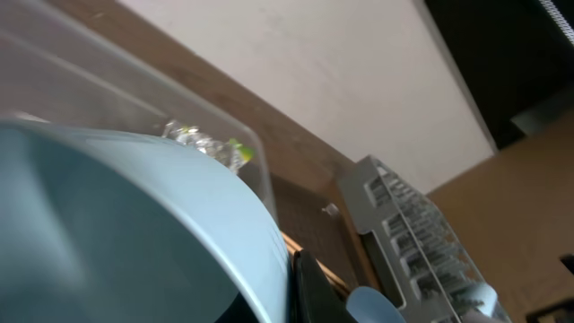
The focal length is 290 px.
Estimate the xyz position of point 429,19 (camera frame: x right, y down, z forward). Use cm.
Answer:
(29.6, -30.2, 61.2)

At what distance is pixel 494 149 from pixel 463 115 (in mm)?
331

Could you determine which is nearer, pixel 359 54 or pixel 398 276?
pixel 398 276

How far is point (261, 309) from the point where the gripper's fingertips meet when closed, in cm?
3.8

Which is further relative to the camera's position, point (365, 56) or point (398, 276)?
point (365, 56)

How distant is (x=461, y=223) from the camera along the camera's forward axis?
42.50 inches

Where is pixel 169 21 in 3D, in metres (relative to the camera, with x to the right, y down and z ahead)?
(-0.204, -0.238, 0.489)

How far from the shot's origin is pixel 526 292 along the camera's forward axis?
89.0 cm

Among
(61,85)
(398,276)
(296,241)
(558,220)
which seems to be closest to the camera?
(61,85)

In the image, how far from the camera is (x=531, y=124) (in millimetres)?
1057

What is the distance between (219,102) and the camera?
50.8 centimetres

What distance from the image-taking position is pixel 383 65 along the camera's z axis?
0.669 m

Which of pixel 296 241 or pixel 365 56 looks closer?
pixel 296 241

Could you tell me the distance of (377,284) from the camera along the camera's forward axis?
0.537m

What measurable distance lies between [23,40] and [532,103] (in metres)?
1.264

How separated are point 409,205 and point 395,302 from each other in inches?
11.54

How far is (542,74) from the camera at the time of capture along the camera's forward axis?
0.865m

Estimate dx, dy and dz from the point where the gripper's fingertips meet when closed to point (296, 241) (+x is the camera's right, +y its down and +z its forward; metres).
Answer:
(0.011, 0.082, 0.328)

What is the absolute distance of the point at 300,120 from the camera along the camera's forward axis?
73.0 cm

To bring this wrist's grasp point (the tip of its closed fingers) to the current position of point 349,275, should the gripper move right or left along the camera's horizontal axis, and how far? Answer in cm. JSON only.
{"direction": "right", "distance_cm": 9.9}

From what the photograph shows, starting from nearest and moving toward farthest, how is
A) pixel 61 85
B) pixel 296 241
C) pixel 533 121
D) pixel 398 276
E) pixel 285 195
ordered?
pixel 61 85
pixel 296 241
pixel 285 195
pixel 398 276
pixel 533 121

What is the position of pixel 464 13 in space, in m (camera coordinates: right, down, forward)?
(0.384, -0.325, 0.633)

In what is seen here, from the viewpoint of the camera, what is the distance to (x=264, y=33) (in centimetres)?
54.5

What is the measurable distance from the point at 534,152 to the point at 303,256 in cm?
127.2

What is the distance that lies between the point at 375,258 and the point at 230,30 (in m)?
0.512

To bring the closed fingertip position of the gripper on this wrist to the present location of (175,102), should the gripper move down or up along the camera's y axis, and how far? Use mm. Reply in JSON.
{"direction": "up", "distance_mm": 86}

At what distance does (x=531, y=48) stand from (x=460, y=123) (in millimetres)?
255
